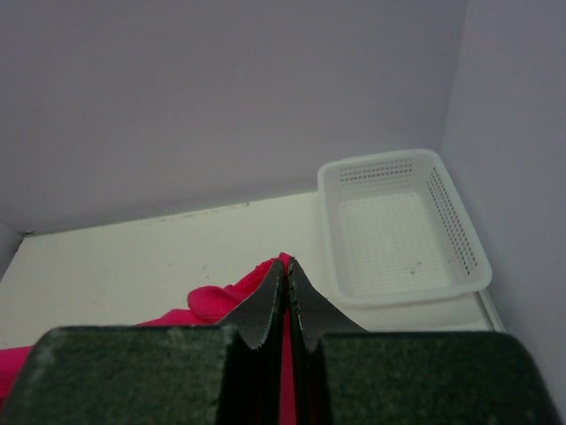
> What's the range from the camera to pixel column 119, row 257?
86.2 cm
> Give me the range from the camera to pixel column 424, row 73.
69.2 cm
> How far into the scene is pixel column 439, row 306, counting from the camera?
64.3 cm
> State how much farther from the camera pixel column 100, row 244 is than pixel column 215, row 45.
27.0 cm
